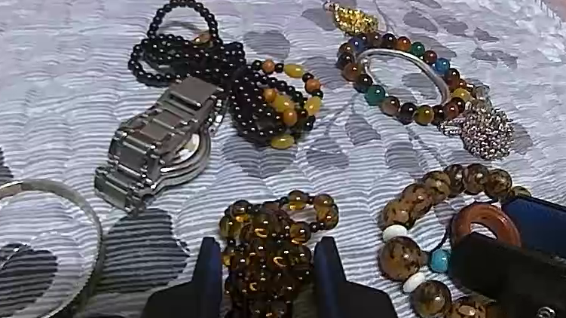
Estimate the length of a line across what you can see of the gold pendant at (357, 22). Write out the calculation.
Physical size ≈ 2.4 cm
Edges: (332, 16), (377, 28)
Size in pixels = √((377 - 332)² + (28 - 16)²) = 47 px
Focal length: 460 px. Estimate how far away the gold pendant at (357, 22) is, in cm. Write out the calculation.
Distance from the camera = focal length · physical size / size in pixels = 460 · 2.4 / 47 = 23.5 cm
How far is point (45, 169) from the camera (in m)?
0.132
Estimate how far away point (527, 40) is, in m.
0.285
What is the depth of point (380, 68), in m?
0.215
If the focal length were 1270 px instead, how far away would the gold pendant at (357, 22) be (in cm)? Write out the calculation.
Distance from the camera = focal length · physical size / size in pixels = 1270 · 2.4 / 47 = 64.9 cm
